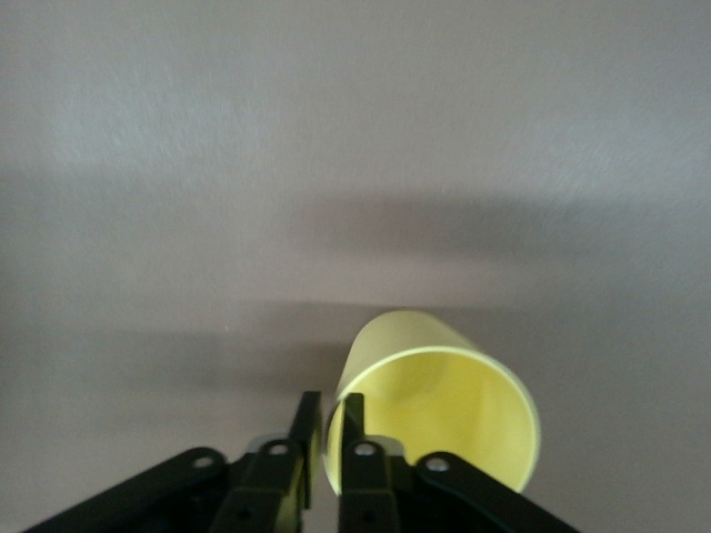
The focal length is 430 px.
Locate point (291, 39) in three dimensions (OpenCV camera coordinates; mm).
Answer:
(-31, -108, 199)

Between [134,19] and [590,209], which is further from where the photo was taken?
[590,209]

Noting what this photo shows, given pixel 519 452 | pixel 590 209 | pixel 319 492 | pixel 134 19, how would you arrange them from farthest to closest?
pixel 319 492 > pixel 590 209 > pixel 134 19 > pixel 519 452

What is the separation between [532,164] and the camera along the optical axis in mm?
216

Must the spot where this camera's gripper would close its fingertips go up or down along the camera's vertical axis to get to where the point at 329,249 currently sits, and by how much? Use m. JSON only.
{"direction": "up", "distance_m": 0.073}

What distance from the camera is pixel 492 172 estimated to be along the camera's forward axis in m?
0.216

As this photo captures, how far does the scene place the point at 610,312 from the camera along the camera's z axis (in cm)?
23.4

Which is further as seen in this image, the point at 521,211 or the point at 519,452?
the point at 521,211

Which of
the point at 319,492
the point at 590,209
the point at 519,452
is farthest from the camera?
the point at 319,492

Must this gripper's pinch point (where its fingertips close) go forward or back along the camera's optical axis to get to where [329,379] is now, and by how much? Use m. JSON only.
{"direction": "forward", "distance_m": 0.070}

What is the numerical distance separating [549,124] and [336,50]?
110 millimetres

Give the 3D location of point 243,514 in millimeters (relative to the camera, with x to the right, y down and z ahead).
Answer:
(-23, 49, 86)

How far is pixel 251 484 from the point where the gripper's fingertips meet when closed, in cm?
6.9

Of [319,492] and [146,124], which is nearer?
[146,124]

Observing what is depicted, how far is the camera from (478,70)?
20.6 cm

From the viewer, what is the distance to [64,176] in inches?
8.17

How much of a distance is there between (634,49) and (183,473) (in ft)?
0.845

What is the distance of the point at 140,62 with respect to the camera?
199 mm

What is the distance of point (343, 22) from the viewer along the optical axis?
199 millimetres

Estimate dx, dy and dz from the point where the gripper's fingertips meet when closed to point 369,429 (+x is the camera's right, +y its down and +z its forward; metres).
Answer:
(0.015, 0.016, 0.050)

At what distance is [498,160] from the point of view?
0.705ft

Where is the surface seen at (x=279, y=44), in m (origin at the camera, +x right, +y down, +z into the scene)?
(-0.037, -0.106, 0.199)

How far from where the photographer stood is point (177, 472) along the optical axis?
0.106m

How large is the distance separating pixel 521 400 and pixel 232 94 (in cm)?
18.6

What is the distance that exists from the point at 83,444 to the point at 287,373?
0.121 meters

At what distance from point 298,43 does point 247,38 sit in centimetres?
2.4

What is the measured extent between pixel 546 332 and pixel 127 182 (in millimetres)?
231
